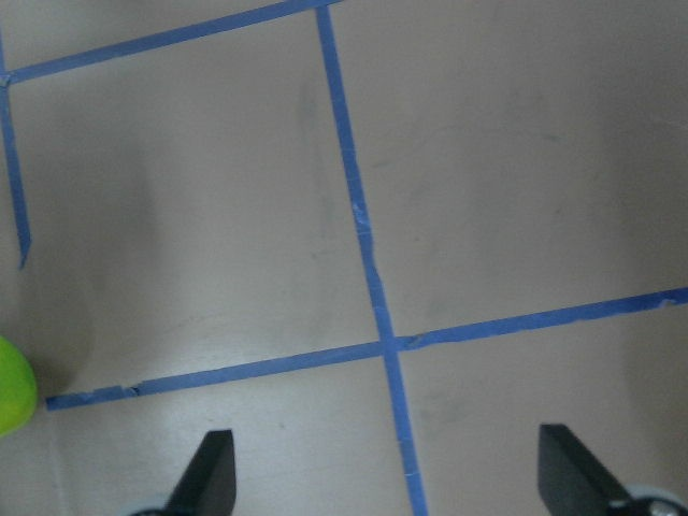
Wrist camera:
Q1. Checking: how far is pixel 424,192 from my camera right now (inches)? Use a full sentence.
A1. The distance from the camera to pixel 424,192 is 12.9 inches.

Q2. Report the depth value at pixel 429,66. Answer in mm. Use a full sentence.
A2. The depth of pixel 429,66 is 326 millimeters.

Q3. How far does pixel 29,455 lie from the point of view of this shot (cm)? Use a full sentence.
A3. The distance between the lens and pixel 29,455 is 35.8 centimeters.

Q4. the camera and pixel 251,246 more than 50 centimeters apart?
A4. nope

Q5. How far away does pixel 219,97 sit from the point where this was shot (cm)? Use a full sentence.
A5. Pixel 219,97 lies at roughly 34.2 centimeters from the camera.

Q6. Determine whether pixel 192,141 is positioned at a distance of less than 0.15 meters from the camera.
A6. nope

